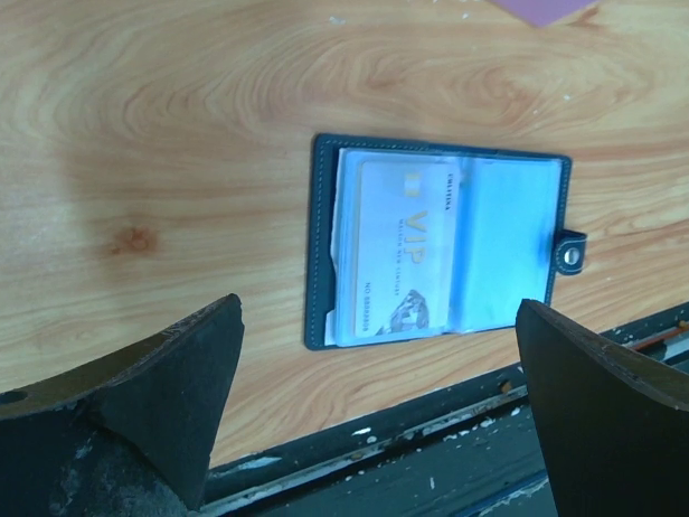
Width-wise, the card holder comes in at 10.0 cm.
Judging by eye, the thin credit card at (408, 191) is 23.3 cm from the camera.
The distance between the camera and the card holder comes out to 24.9 cm.
A ruler laid along the thin credit card at (408, 191) would read about 8.6 cm.
